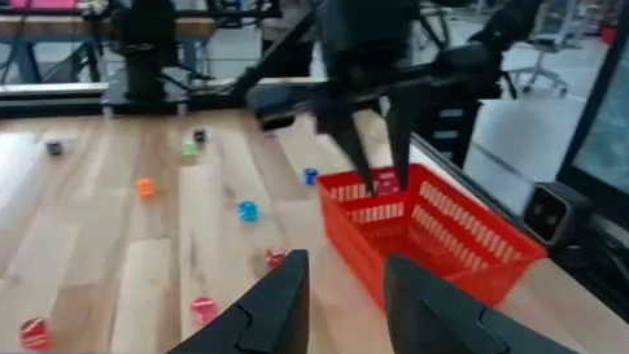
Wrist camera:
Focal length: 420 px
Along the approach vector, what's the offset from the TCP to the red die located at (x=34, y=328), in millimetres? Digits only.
128
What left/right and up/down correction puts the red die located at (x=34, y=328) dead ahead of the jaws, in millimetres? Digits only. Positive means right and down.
-188, +112
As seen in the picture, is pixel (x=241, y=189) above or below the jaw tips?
above
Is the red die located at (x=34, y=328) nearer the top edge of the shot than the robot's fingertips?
no
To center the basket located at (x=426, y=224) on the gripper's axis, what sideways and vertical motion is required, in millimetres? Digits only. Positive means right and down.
+98, +96
